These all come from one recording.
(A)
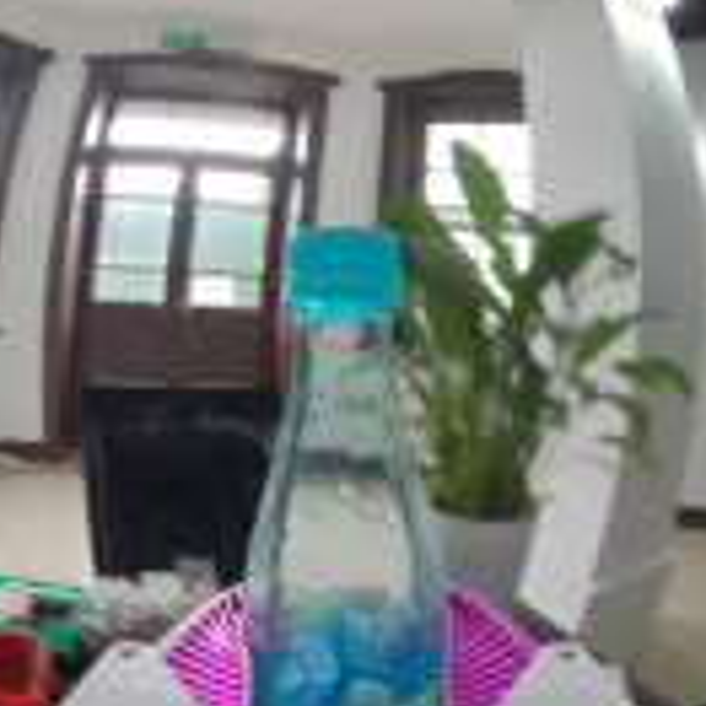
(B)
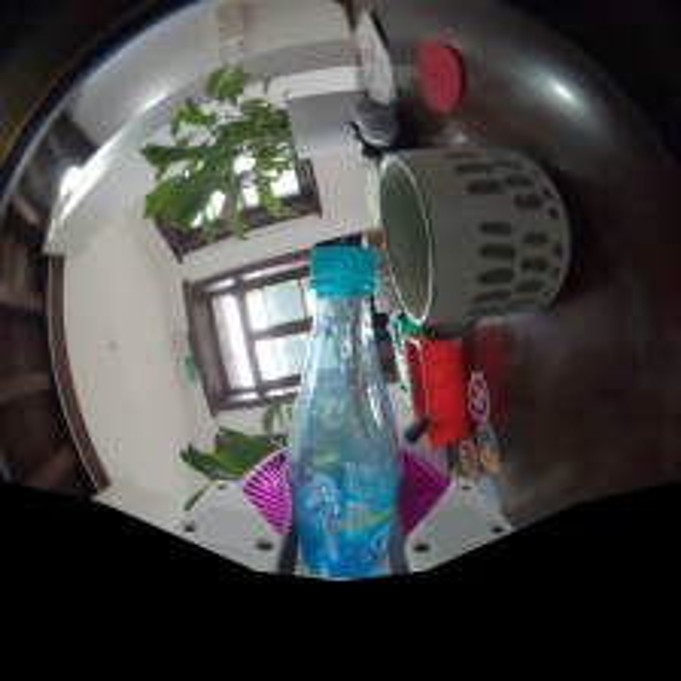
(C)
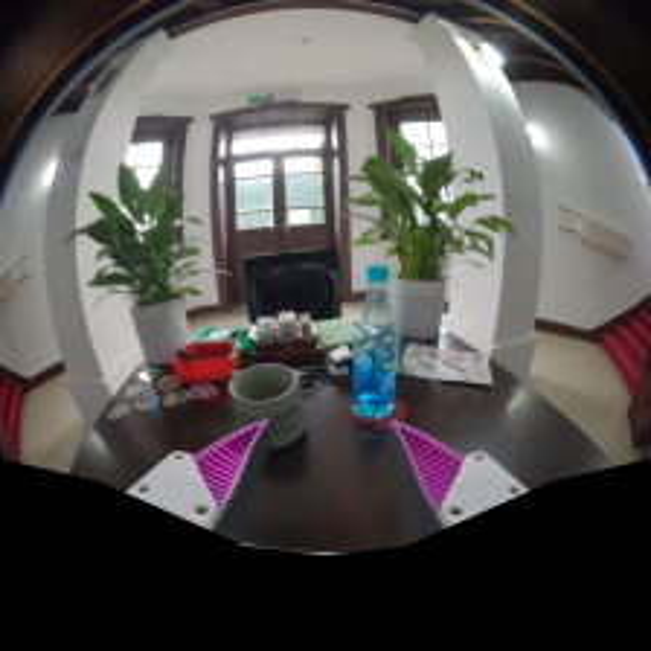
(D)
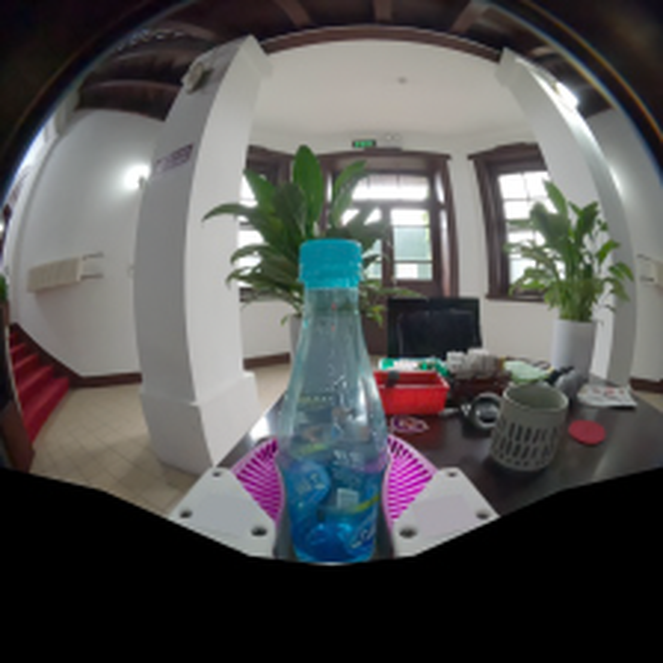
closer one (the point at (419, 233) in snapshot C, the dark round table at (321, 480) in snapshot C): the dark round table at (321, 480) in snapshot C
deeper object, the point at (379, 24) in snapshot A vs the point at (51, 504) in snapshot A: the point at (379, 24) in snapshot A
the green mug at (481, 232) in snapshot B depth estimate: 0.11 m
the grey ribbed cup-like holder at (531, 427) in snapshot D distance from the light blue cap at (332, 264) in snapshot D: 0.27 m
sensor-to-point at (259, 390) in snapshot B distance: 3.57 m
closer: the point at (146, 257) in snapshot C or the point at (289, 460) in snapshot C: the point at (289, 460) in snapshot C
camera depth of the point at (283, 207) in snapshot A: 3.42 m
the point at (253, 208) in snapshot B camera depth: 3.02 m
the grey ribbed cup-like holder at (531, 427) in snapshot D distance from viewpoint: 0.20 m
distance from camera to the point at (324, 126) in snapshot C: 2.90 m
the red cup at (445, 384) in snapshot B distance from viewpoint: 0.31 m
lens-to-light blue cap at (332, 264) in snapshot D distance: 0.10 m
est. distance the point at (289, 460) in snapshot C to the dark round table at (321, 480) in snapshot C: 0.06 m
